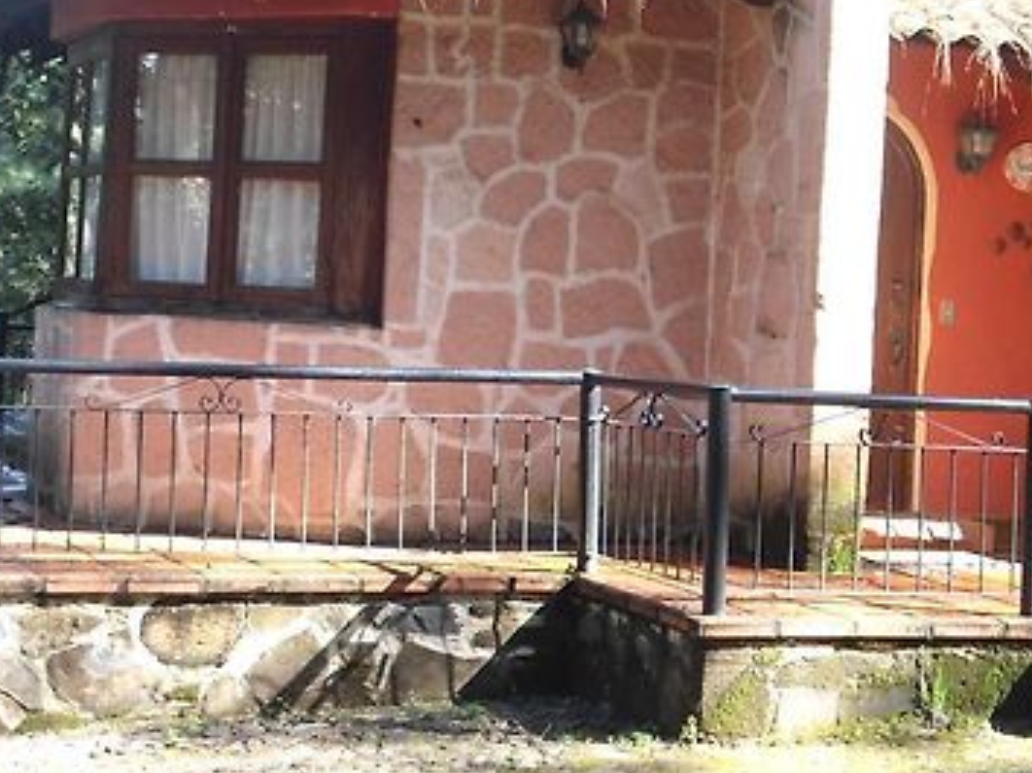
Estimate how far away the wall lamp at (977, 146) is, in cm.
1055.5
